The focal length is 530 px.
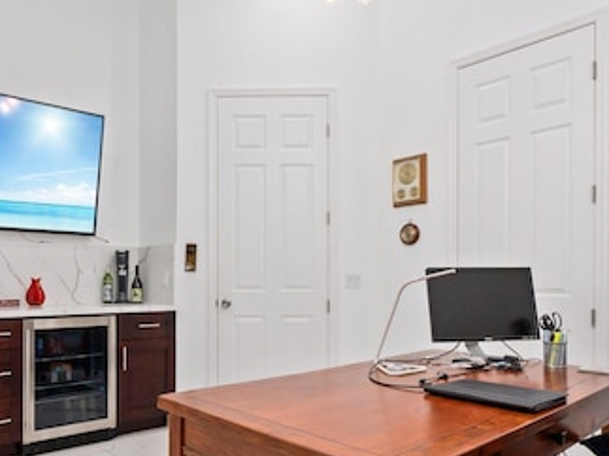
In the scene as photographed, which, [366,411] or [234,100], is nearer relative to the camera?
[366,411]

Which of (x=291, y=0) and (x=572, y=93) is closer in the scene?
(x=572, y=93)

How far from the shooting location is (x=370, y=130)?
13.2ft

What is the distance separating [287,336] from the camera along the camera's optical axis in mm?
3892

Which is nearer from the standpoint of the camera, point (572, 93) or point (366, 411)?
point (366, 411)

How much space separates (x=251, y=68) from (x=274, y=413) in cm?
319

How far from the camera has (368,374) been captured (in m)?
1.97

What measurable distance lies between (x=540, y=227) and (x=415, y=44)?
5.06 feet

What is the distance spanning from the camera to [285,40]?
4.09 metres

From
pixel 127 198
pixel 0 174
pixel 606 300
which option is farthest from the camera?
pixel 127 198

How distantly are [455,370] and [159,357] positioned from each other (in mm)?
2390

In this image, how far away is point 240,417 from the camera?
1.33 meters

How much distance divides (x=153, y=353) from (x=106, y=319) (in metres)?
0.45

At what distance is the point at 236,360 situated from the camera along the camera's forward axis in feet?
12.6

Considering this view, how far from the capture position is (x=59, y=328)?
329cm

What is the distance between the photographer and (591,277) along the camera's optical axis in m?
2.95

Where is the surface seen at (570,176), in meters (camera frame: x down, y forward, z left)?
(-0.27, 3.07, -1.42)

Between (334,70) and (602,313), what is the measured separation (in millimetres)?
2395

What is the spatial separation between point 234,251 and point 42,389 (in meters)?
1.61

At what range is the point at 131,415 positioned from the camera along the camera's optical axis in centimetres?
358

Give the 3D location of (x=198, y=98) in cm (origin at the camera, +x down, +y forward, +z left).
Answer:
(-95, 400, 81)

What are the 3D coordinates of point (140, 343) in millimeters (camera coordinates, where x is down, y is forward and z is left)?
(835, 3647, 1185)

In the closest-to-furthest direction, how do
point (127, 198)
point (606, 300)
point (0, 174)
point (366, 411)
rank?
1. point (366, 411)
2. point (606, 300)
3. point (0, 174)
4. point (127, 198)
